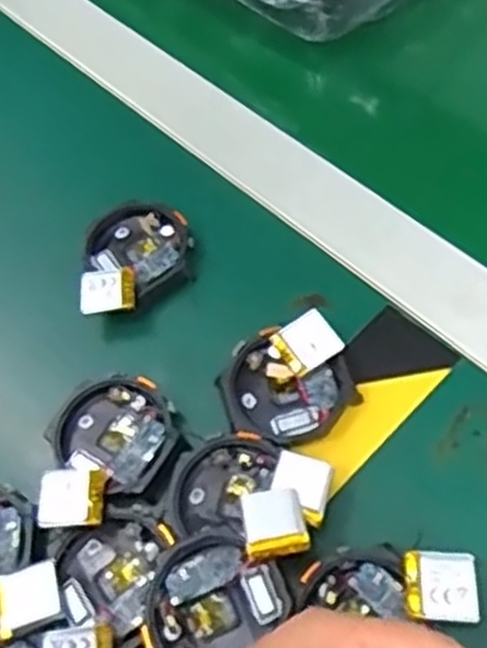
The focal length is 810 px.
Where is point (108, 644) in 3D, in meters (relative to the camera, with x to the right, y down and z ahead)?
(-0.046, 0.108, 0.291)

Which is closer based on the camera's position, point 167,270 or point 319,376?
point 319,376

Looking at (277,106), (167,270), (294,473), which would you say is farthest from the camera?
(277,106)

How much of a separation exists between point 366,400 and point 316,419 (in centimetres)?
2.4

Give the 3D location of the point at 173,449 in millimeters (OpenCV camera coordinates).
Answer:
(-28, 49, 329)

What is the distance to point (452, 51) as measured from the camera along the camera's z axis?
551mm

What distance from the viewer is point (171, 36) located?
1.937 ft

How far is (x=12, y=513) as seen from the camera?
0.326m

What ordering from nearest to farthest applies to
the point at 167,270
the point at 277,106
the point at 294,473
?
the point at 294,473
the point at 167,270
the point at 277,106

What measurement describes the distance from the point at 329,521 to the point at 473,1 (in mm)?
408

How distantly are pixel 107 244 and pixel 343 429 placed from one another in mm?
145

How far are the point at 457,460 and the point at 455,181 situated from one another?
0.303m

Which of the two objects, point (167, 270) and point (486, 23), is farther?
point (486, 23)

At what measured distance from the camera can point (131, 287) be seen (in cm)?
36.2

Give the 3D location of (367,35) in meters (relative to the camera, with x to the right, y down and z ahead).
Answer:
(0.082, -0.191, 0.515)

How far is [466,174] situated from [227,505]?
0.350 m

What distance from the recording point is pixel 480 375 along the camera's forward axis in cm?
33.6

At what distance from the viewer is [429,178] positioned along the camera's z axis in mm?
565

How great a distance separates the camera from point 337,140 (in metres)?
0.524

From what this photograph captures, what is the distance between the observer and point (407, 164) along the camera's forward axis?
0.555 meters

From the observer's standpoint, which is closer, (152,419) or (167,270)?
(152,419)

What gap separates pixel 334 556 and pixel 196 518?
55mm

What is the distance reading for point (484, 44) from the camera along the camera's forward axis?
1.839 ft
